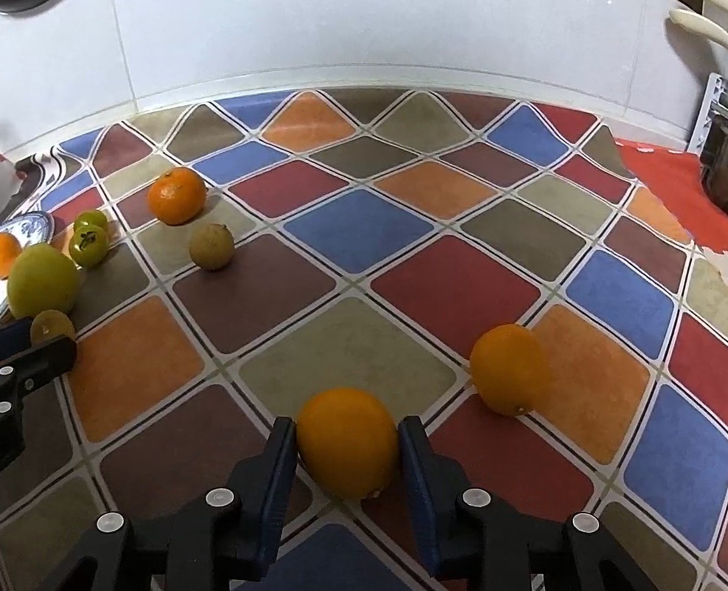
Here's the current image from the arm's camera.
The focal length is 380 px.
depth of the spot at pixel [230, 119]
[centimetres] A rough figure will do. 33 cm.
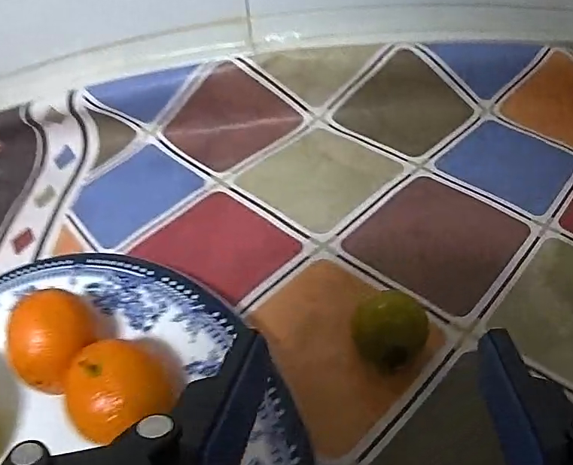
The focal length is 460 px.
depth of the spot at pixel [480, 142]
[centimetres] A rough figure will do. 26 cm.
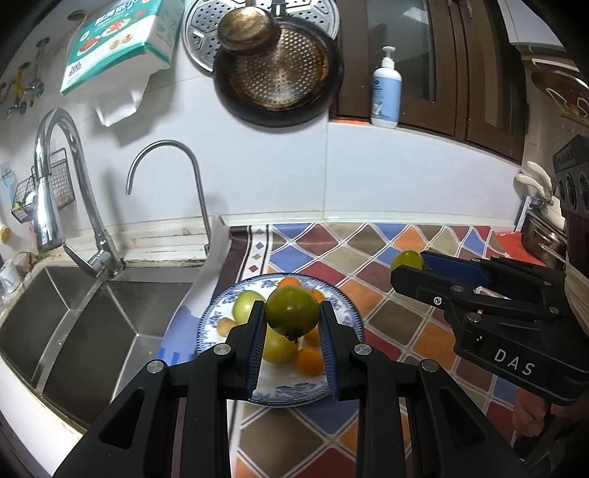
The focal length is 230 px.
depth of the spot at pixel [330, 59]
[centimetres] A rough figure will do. 27 cm.
